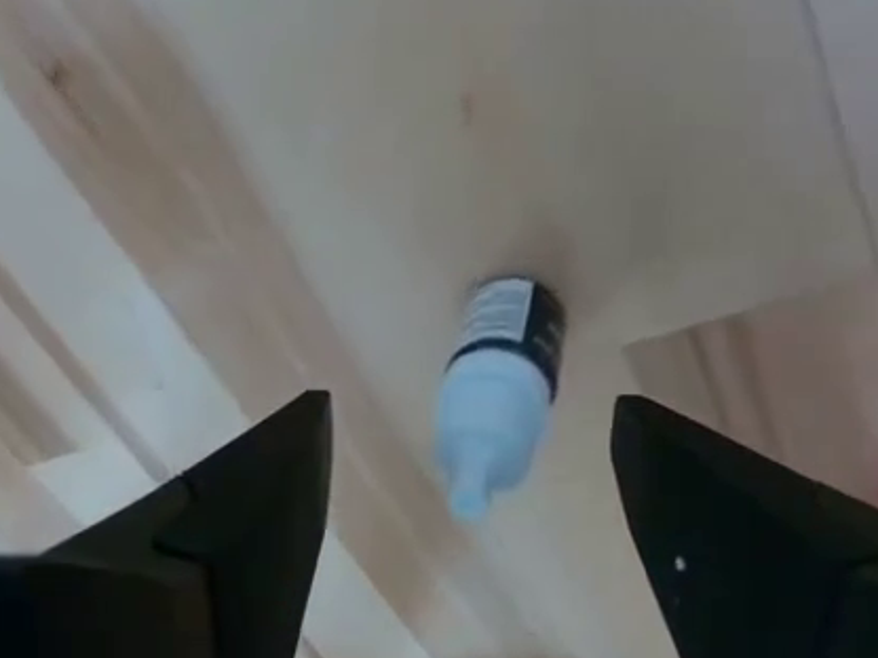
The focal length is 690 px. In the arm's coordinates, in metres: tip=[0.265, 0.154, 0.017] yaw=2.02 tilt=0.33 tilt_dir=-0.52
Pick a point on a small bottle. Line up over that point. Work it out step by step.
Small bottle: pixel (499, 380)
Spot straight below the gripper: (477, 419)
Offset right in the picture ≈ 0.004 m
Offset up in the picture ≈ 0.010 m
Picture right, in the arm's axes = (cos(yaw), sin(yaw)) = (cos(2.02), sin(2.02)) = (-0.434, 0.901)
Picture up, in the arm's axes = (-sin(yaw), cos(yaw)) = (-0.901, -0.434)
Move = offset right × picture right + offset up × picture up = 0.004 × (-0.434, 0.901) + 0.010 × (-0.901, -0.434) = (-0.011, -0.001) m
New position = tip + move = (0.265, 0.154) + (-0.011, -0.001) = (0.254, 0.153) m
Length of the move = √((-0.011)² + (-0.001)²) = 0.011 m
Lined up before moving (within 0.02 m)? 0.011 < 0.02, so yes
